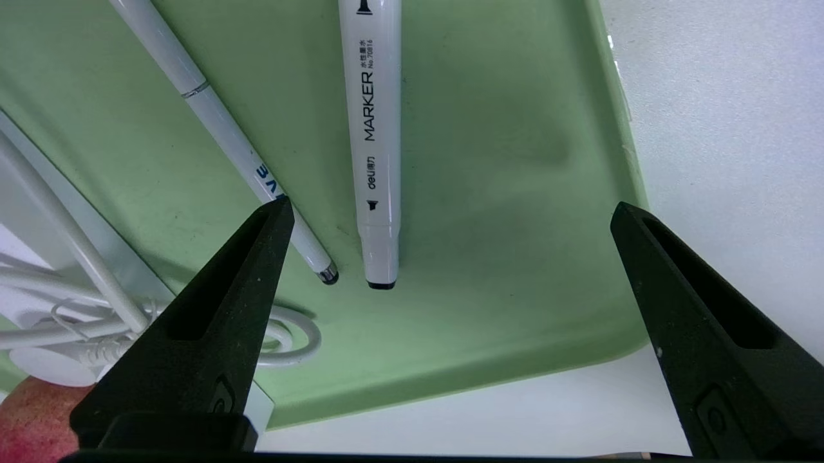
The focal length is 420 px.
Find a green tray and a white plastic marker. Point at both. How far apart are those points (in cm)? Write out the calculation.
Green tray: at (507, 307), depth ≈ 19.6 cm
White plastic marker: at (367, 129), depth ≈ 13.1 cm
Gap across the image ≈ 8.9 cm
Depth gap = 19.6 - 13.1 = 6.5 cm
Total distance = √(gap across the image² + depth gap²) = √(8.9² + 6.5²) = 11.0 cm
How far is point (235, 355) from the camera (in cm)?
8.1
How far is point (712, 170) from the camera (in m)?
0.144
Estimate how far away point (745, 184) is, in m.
0.147
